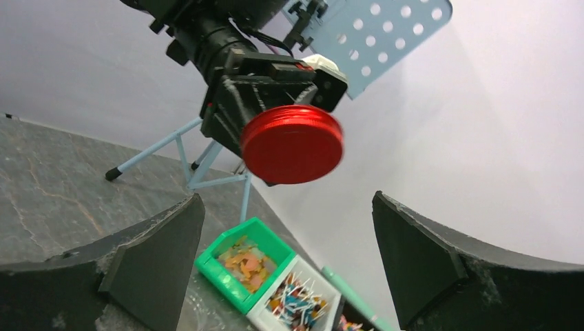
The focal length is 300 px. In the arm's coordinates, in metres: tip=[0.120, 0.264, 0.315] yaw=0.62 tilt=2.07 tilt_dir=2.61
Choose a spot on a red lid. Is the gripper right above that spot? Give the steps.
Red lid: at (290, 141)
Where the gripper would land: below the picture
Error right in the picture ≈ -0.014 m
Error up in the picture ≈ 0.026 m
Picture right, in the arm's axes = (cos(yaw), sin(yaw)) = (cos(0.62), sin(0.62)) = (0.814, 0.581)
Picture up, in the arm's axes = (-sin(yaw), cos(yaw)) = (-0.581, 0.814)
Move = error right × picture right + error up × picture up = -0.014 × (0.814, 0.581) + 0.026 × (-0.581, 0.814) = (-0.027, 0.013) m
Target = tip + move = (0.120, 0.264) + (-0.027, 0.013) = (0.093, 0.277) m
Distance to move = √((-0.027)² + 0.013²) = 0.030 m
Lined up (within 0.02 m)? 0.030 ≥ 0.02, so no
